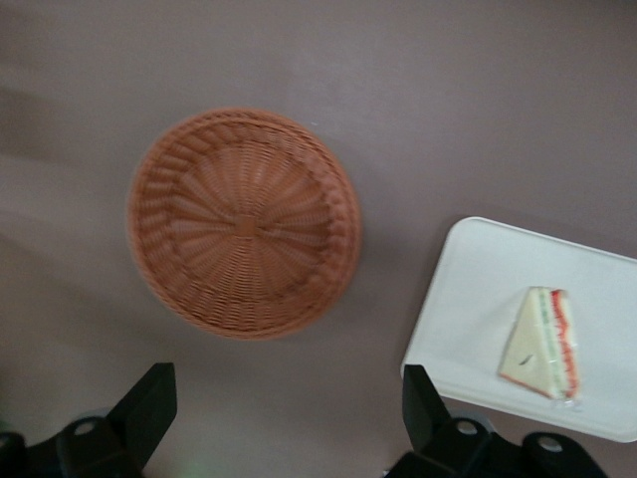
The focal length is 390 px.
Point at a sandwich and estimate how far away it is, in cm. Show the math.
Position in the image: (544, 343)
Edge pixels: (534, 391), (564, 294)
Size in the image = √((564 − 534)² + (391 − 294)²) = 102 px
True size ≈ 14.3 cm
Distance = focal length × true size / size in the image = 390 × 14.3 / 102 = 54.7 cm
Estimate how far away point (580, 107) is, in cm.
47.7
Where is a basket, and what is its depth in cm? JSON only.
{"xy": [245, 224], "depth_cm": 51.7}
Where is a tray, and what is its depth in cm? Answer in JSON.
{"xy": [467, 308], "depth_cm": 54.1}
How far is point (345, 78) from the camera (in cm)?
48.3
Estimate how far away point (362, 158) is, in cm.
50.4
